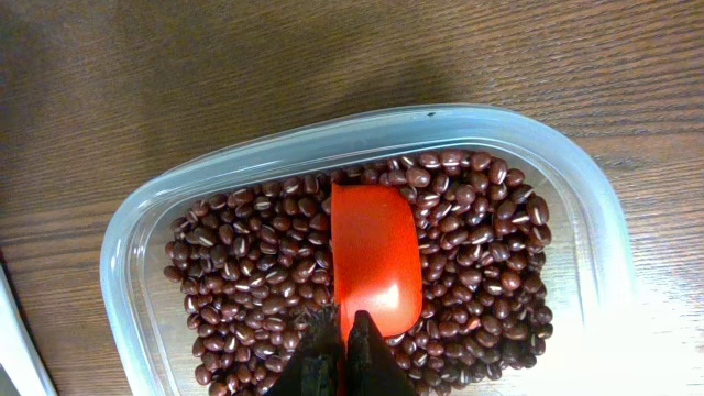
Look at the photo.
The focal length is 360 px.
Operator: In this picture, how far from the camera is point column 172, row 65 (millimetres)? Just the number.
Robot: 183
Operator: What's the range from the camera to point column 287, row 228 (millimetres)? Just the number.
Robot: 129
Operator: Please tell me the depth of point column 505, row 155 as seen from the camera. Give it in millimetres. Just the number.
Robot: 105
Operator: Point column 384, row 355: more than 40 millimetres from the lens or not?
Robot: Yes
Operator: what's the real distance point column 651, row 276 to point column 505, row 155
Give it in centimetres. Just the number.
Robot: 11.1
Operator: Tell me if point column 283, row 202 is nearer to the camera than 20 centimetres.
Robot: Yes
